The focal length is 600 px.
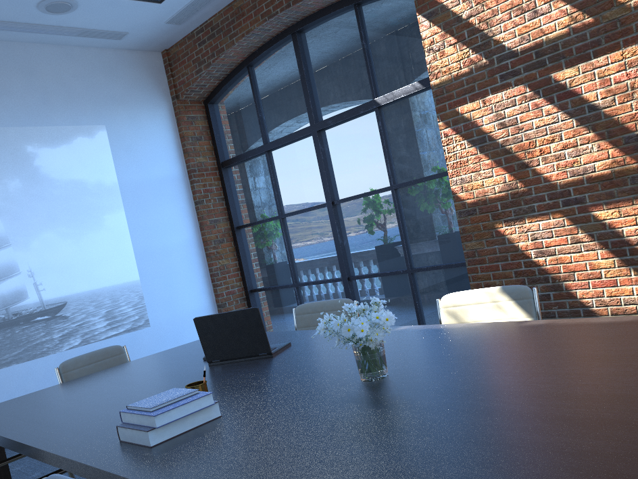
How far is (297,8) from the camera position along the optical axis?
5.97 m

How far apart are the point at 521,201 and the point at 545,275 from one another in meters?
0.57

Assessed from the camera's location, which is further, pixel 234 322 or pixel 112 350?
pixel 112 350

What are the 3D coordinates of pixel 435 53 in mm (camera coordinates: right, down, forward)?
(921, -1464, 4807)

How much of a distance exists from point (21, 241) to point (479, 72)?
4.66 m

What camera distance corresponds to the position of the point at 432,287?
5754 millimetres

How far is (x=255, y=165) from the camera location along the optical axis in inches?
289

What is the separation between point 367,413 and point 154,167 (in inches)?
235

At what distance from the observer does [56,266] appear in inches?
247

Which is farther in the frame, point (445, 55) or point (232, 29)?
point (232, 29)

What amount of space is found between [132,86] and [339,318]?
5.86 metres

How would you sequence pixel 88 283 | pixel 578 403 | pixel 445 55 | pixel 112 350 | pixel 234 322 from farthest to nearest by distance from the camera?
pixel 88 283, pixel 445 55, pixel 112 350, pixel 234 322, pixel 578 403

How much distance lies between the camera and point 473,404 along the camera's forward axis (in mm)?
1725

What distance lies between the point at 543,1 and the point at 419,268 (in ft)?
8.38

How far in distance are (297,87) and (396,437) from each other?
552 cm

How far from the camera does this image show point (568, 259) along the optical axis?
4.29 metres

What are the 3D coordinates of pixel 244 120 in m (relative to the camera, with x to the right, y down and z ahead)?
(-0.90, -1.44, 7.35)

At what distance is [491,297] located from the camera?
10.4 ft

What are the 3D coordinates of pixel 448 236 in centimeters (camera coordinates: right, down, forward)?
(120, -3, 554)

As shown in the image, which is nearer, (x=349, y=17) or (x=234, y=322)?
(x=234, y=322)

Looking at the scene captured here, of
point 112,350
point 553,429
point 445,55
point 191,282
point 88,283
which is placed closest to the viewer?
point 553,429

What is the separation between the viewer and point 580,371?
1820 mm

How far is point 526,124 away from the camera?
4.37 metres
